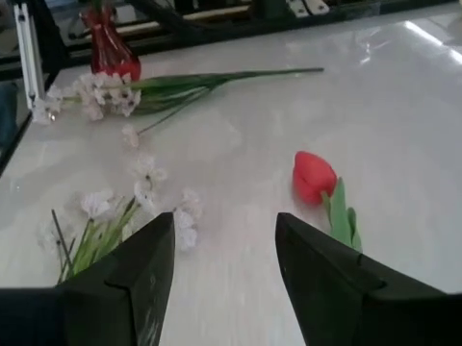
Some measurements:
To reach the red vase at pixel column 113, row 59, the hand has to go left.
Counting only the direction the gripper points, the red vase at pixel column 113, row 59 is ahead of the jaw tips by 13.1 inches.
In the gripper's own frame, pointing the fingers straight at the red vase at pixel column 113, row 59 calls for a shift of 4.8 inches left and 2.1 inches up.
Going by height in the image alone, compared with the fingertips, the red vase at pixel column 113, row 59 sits higher.
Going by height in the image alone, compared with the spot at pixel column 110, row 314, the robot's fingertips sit higher.
